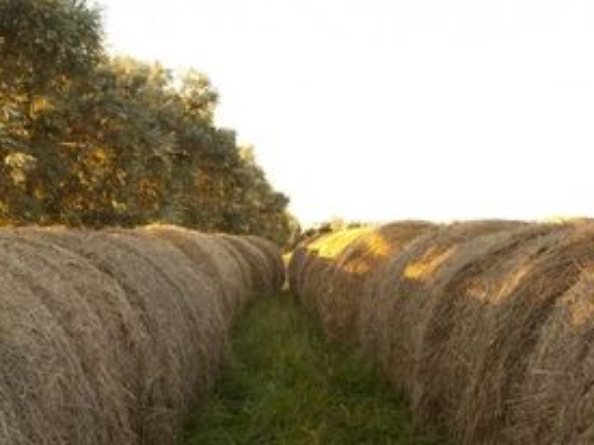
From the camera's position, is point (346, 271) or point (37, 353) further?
point (346, 271)

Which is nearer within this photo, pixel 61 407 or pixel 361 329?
pixel 61 407

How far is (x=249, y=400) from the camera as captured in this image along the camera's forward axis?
10.1 m

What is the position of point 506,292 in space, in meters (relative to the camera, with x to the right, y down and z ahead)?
(1.46, 0.49, 6.13)

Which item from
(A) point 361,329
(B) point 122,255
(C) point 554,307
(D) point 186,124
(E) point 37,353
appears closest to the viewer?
(E) point 37,353

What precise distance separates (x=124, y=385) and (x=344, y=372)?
20.4 ft

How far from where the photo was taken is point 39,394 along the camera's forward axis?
4244 millimetres

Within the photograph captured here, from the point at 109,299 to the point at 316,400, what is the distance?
3.46 metres

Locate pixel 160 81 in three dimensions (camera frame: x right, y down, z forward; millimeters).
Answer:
(-10574, -10937, 68611)

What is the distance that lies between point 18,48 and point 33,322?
833 inches

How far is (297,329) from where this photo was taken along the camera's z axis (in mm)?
19101

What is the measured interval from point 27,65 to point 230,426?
18.1 metres

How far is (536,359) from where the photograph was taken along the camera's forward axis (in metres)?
5.13

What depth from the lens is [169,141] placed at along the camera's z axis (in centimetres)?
3436

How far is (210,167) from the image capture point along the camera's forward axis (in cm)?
6022

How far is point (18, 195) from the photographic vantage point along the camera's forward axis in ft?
75.3

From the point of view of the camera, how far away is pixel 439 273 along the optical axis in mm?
8780

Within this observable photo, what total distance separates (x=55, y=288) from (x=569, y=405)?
10.3 feet

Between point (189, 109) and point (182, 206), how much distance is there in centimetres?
2196

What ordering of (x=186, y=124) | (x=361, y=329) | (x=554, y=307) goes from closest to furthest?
1. (x=554, y=307)
2. (x=361, y=329)
3. (x=186, y=124)

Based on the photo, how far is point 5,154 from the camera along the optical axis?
22430 mm

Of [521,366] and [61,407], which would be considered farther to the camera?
[521,366]

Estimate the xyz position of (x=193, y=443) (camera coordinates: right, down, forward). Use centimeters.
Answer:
(-95, 203, 794)
